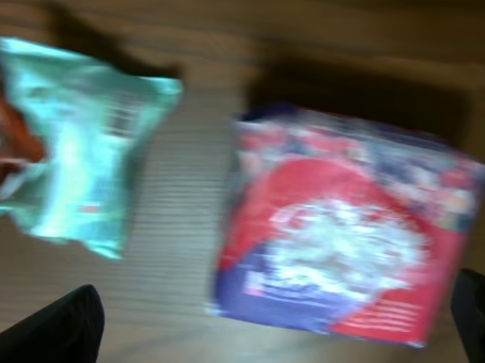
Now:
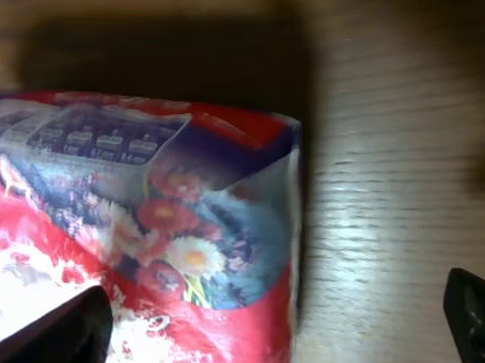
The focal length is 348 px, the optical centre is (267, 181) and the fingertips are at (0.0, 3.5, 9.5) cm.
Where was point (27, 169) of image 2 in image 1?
[376, 150]
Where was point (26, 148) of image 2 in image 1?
[377, 139]
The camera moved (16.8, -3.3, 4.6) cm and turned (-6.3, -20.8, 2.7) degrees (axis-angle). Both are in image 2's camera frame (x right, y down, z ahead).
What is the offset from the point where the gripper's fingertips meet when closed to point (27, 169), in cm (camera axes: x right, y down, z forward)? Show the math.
Same point in image 1: (376, 150)
Lens distortion: small
With the camera's turn undone = (376, 150) rotated by (6.3, 20.8, -2.7) degrees = (542, 90)
Disparity in x = 542 - 27 = 515 px
Pixels from centre = 542 - 267 = 275 px
Depth = (focal length × move right - pixels from centre × move ahead) / disparity = (348 × 16.8 - 275 × 4.6) / 515 = (5846.4 - 1265) / 515 = 4581.4 / 515 = 8.9 cm
Right of the camera = (x - centre x) × depth / focal length = (27 - 267) × 8.9 / 348 = -6.1 cm
Down from the camera = (y - centre y) × depth / focal length = (169 - 181) × 8.9 / 348 = -0.3 cm
Offset = (right, down, depth) - fingertips = (-6.1, -0.3, 8.9) - (0.0, 3.5, 9.5) = (-6.1, -3.8, -0.6) cm
Between the fingers? no
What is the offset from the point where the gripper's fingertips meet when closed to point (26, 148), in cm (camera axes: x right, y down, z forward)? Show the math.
Same point in image 1: (377, 139)
Lens distortion: small
With the camera's turn undone = (377, 139) rotated by (6.3, 20.8, -2.7) degrees = (543, 75)
Disparity in x = 543 - 26 = 517 px
Pixels from centre = 543 - 267 = 276 px
Depth = (focal length × move right - pixels from centre × move ahead) / disparity = (348 × 16.8 - 276 × 4.6) / 517 = (5846.4 - 1269.6) / 517 = 4576.8 / 517 = 8.9 cm
Right of the camera = (x - centre x) × depth / focal length = (26 - 267) × 8.9 / 348 = -6.2 cm
Down from the camera = (y - centre y) × depth / focal length = (148 - 181) × 8.9 / 348 = -0.8 cm
Offset = (right, down, depth) - fingertips = (-6.2, -0.8, 8.9) - (0.0, 3.5, 9.5) = (-6.2, -4.3, -0.6) cm
Between the fingers? no
